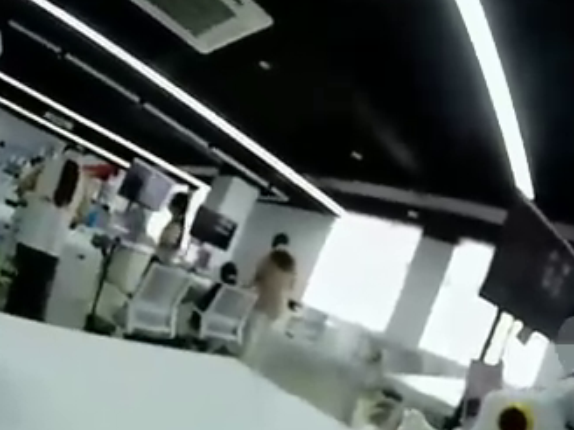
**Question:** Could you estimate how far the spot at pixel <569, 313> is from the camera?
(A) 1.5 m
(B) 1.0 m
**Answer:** B

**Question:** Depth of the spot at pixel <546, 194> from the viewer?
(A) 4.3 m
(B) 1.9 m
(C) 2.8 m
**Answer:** C

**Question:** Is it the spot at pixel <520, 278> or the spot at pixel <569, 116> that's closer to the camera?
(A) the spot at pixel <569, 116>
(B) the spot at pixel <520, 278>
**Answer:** B

